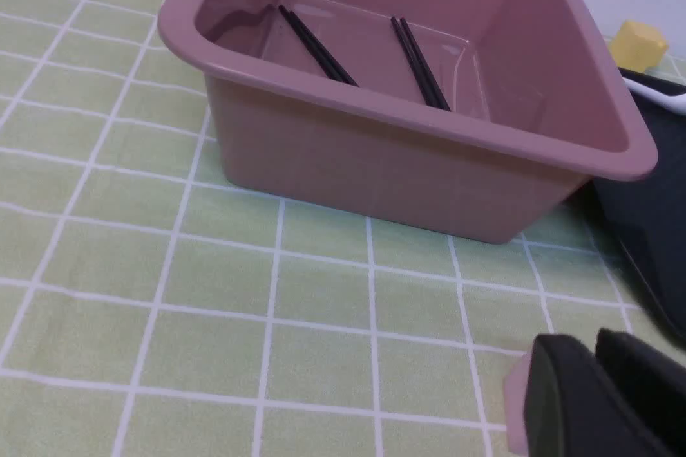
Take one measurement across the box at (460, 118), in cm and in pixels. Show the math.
Actual span ≈ 21.2 cm
Endpoints: (213, 118), (642, 118)
Span in the image = 642 - 213 = 429 px
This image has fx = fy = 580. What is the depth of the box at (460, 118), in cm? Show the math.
Depth = focal length * actual span / span in the image = 580 * 21.2 / 429 = 28.7 cm
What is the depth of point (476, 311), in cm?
29.7
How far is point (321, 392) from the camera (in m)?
0.24
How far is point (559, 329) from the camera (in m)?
0.30
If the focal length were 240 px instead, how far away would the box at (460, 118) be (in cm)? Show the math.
Depth = focal length * actual span / span in the image = 240 * 21.2 / 429 = 11.9 cm
